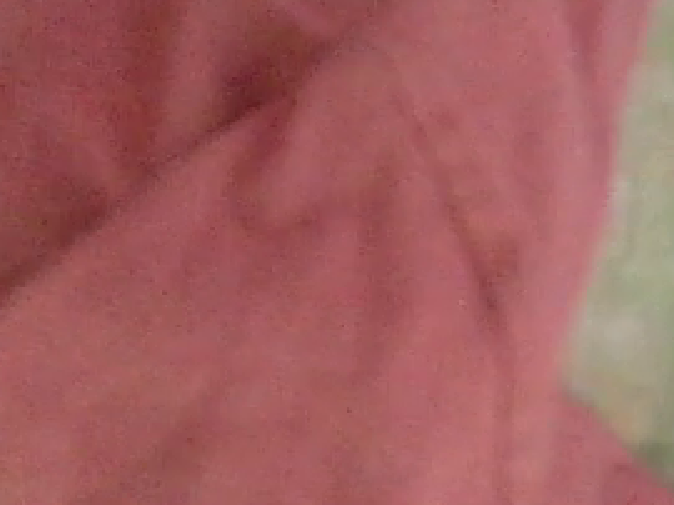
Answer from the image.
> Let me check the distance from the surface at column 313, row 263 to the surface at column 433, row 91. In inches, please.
1.3
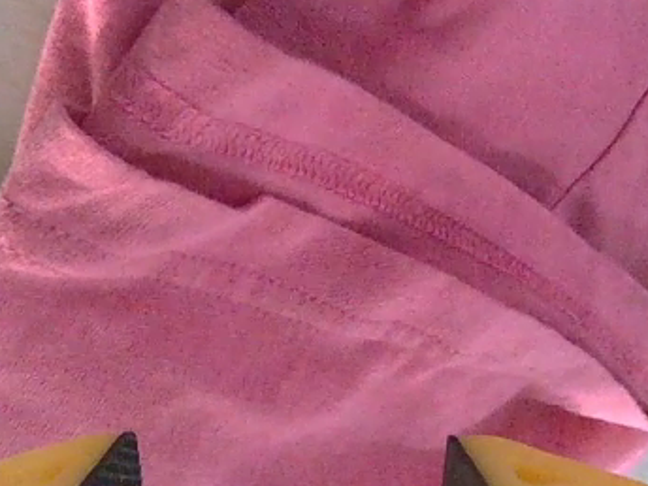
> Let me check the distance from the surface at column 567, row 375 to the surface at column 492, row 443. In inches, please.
4.4
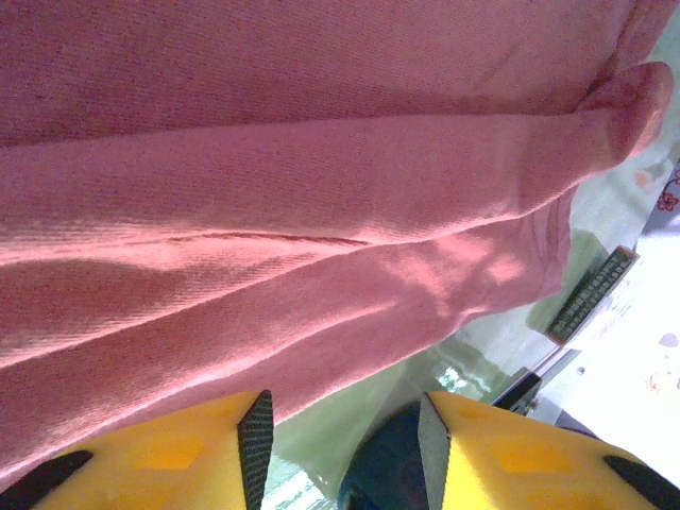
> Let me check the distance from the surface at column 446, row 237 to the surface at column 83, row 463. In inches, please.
5.2
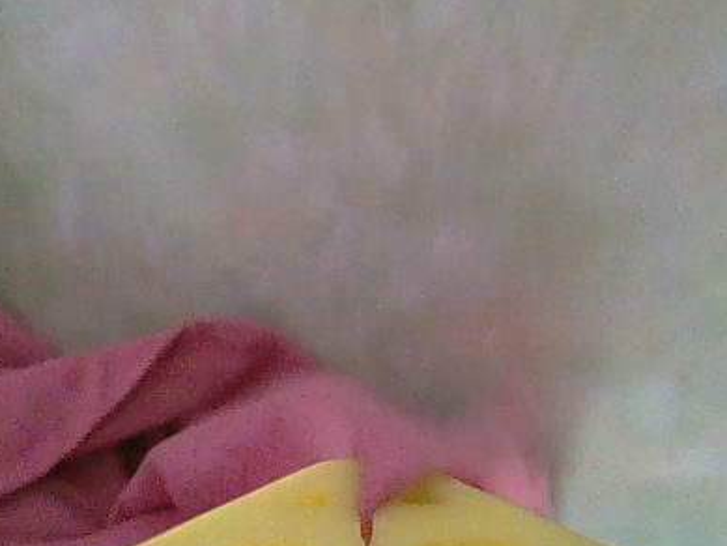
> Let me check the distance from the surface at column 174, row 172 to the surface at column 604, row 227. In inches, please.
6.9
